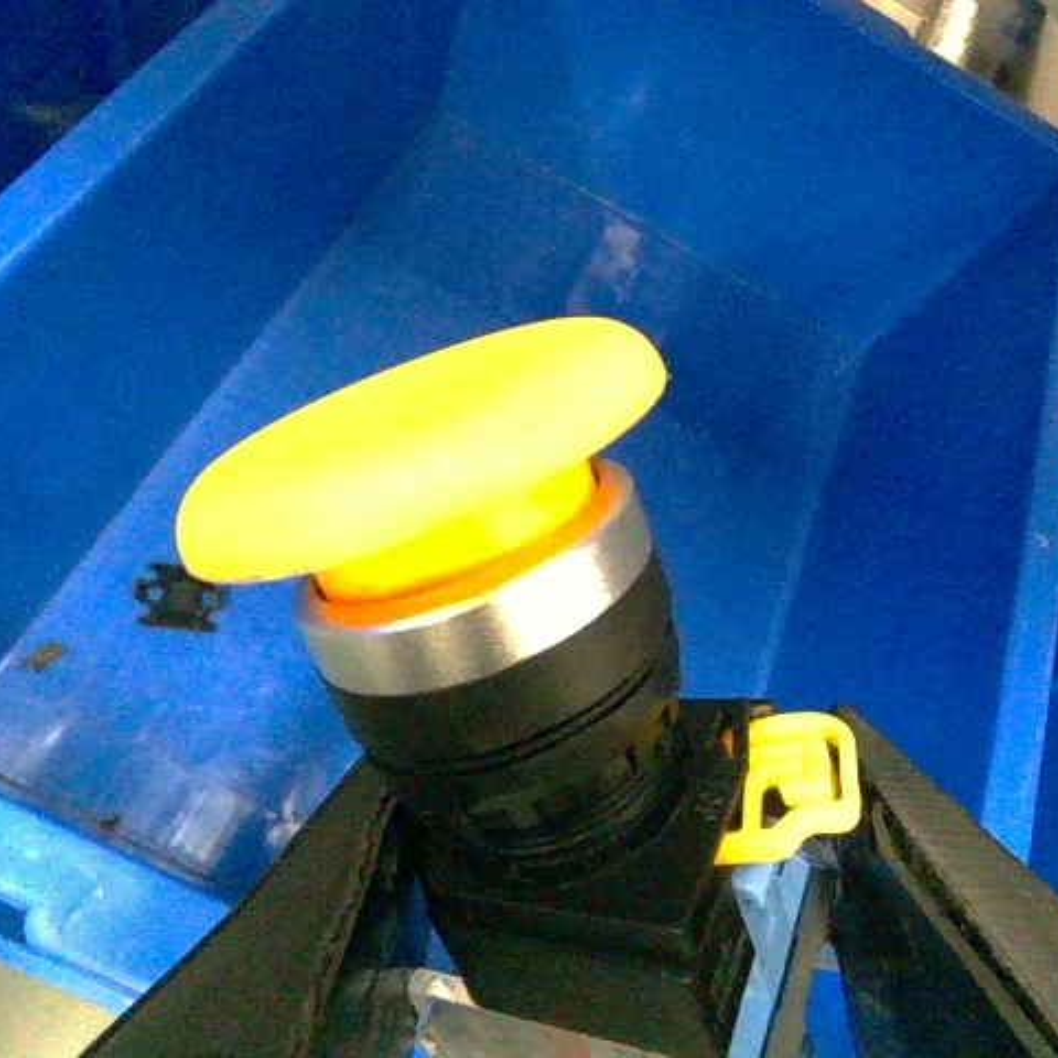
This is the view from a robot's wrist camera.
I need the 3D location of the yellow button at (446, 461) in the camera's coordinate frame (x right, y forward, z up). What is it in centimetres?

[-0.8, 6.4, 0.6]

